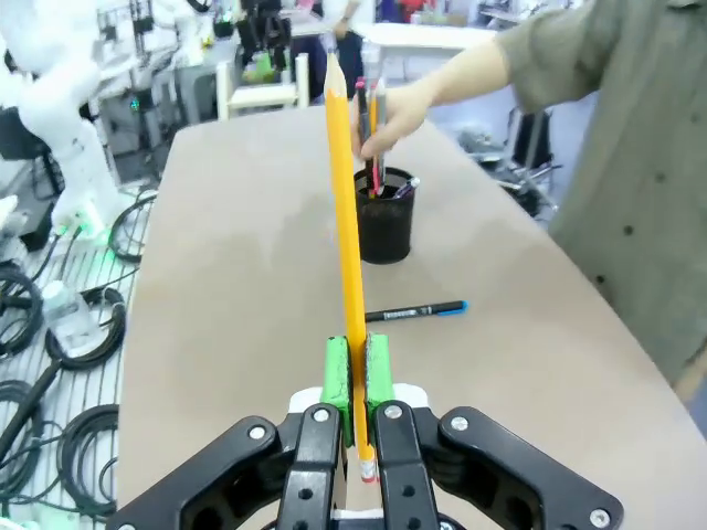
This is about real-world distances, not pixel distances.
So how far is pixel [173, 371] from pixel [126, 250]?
Roughly 0.485 meters.

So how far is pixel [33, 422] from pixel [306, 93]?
Roughly 1.651 meters.

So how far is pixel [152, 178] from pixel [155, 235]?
Roughly 2.235 meters.

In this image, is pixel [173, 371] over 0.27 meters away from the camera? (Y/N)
Y

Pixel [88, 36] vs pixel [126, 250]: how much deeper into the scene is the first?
It's 1.481 meters farther away.

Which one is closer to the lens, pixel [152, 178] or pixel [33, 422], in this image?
Going with pixel [33, 422].

